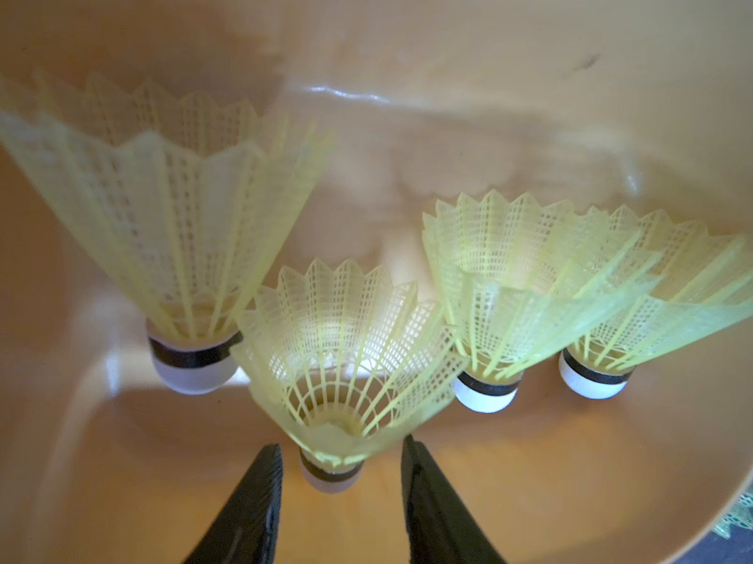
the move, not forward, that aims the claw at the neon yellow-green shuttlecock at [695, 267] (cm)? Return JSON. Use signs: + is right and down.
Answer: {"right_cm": 13.6, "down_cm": -3.7}
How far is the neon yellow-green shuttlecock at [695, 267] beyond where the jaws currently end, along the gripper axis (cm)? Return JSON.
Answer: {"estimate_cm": 4.9}
